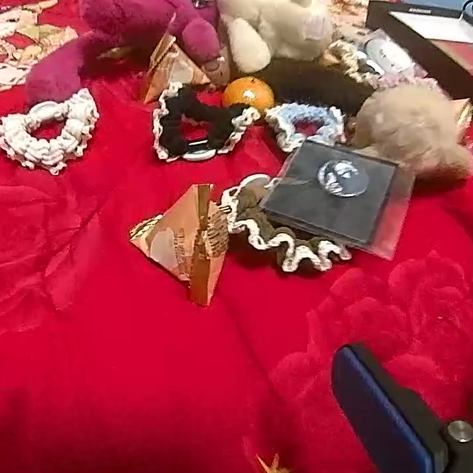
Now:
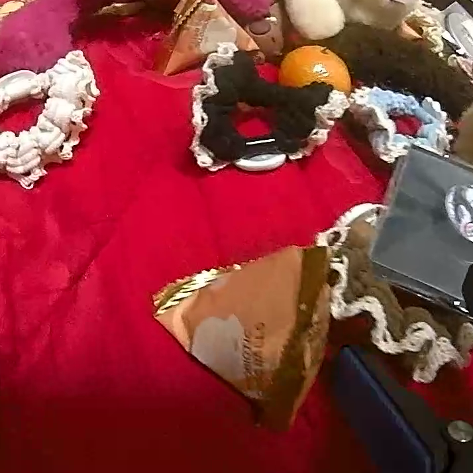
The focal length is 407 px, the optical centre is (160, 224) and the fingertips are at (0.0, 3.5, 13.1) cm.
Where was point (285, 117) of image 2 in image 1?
[214, 127]
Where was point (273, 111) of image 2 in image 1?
[207, 123]
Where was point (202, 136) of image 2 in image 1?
[160, 140]
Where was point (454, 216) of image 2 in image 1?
[323, 179]
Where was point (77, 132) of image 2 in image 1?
[85, 140]
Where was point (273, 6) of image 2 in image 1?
[223, 49]
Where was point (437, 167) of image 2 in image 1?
[321, 152]
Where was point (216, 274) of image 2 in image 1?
[164, 214]
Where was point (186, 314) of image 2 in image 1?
[147, 236]
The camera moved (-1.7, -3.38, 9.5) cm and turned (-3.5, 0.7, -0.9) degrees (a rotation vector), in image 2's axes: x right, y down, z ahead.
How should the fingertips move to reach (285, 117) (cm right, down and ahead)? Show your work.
Same point in image 1: (214, 127)
Lens distortion: too large to triangulate
Estimated depth: about 15.1 cm
Right of the camera: about 4.9 cm
Down from the camera: about -4.2 cm
Offset = (right, down, depth) - fingertips = (4.9, -4.2, 15.1) - (0.0, 3.5, 13.1) = (4.9, -7.7, 2.0) cm
Between the fingers? no
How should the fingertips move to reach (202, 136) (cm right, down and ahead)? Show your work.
Same point in image 1: (160, 140)
Lens distortion: small
With the camera's turn undone = (160, 140) rotated by (3.5, -0.7, 0.9) degrees = (157, 114)
Disparity in x = 157 - 202 = -45 px
Pixels from centre = 157 - 160 = -3 px
Depth = (focal length * move right - pixels from centre * move ahead) / disparity = (407 * (-1.7) - (-3) * 9.5) / (-45) = (-691.9 - (-28.5)) / (-45) = -663.4 / (-45) = 14.7 cm
Right of the camera = (x - centre x) * depth / focal length = (202 - 160) * 14.7 / 407 = 1.5 cm
Down from the camera = (y - centre y) * depth / focal length = (136 - 224) * 14.7 / 407 = -3.2 cm
Offset = (right, down, depth) - fingertips = (1.5, -3.2, 14.7) - (0.0, 3.5, 13.1) = (1.5, -6.7, 1.6) cm
Between the fingers? no
